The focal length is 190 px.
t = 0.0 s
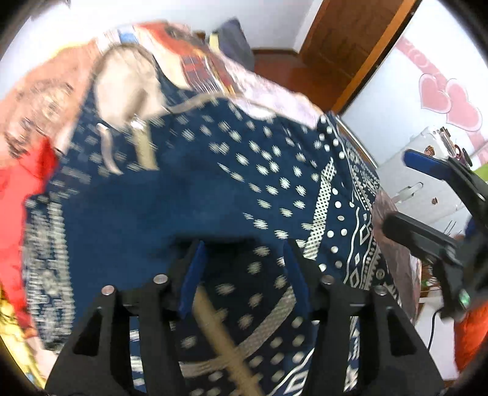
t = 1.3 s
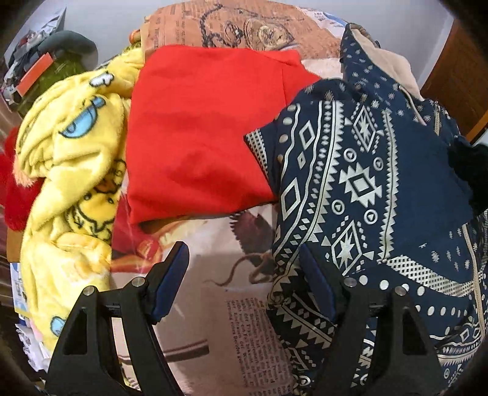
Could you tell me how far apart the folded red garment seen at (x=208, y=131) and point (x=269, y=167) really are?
About 2.7 inches.
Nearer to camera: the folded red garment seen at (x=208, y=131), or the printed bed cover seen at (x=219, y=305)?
The printed bed cover.
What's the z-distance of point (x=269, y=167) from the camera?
About 6.3 inches.
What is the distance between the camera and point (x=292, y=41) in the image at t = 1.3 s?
About 10.3 inches.
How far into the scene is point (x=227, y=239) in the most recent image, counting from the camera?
About 5.9 inches.
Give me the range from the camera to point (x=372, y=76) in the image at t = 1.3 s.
About 7.0 inches.
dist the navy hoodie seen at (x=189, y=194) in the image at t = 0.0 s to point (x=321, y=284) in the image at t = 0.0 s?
About 5.0 inches.
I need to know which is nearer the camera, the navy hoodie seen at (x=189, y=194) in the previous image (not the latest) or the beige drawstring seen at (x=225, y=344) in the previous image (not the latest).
The beige drawstring.
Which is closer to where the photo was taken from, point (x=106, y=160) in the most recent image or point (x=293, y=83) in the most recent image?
Point (x=106, y=160) in the most recent image.
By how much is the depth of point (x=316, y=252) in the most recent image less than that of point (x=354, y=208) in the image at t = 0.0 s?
4.3 inches.
